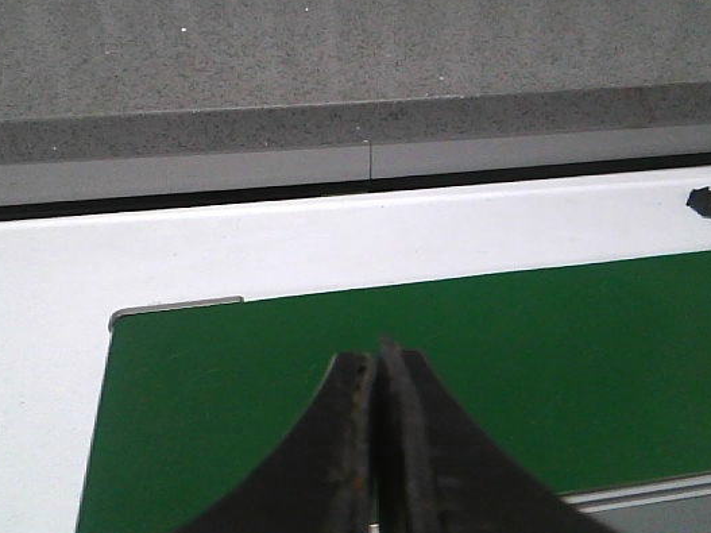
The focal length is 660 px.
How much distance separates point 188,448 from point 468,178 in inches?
15.03

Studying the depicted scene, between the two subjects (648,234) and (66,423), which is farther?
(648,234)

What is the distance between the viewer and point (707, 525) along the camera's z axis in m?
0.356

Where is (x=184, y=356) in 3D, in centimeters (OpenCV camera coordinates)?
(-9.8, 5.1, 38.4)

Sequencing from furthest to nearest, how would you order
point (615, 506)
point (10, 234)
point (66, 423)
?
point (10, 234) > point (66, 423) > point (615, 506)

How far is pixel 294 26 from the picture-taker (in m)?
0.633

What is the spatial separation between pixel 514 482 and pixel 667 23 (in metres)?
0.676

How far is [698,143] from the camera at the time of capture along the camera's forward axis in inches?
24.51

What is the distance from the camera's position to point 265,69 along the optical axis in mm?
571

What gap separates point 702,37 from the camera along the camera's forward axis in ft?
2.005

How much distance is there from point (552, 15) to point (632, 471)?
0.477 m

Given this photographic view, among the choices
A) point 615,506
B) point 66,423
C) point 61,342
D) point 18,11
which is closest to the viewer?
point 615,506

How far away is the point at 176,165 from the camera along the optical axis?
0.569m

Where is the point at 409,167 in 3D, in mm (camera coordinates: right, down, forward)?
(49, -90, 600)

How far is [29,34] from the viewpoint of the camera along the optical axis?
2.035 feet

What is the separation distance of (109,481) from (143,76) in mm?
359

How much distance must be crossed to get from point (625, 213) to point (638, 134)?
8.6 centimetres

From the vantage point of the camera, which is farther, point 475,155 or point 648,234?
point 475,155

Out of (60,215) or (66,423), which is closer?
(66,423)

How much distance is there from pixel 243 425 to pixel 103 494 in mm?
72

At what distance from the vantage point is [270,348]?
38.8 cm

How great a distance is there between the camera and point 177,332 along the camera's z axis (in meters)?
0.397

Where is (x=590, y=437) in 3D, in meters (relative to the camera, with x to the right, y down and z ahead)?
(0.120, 0.088, 0.341)
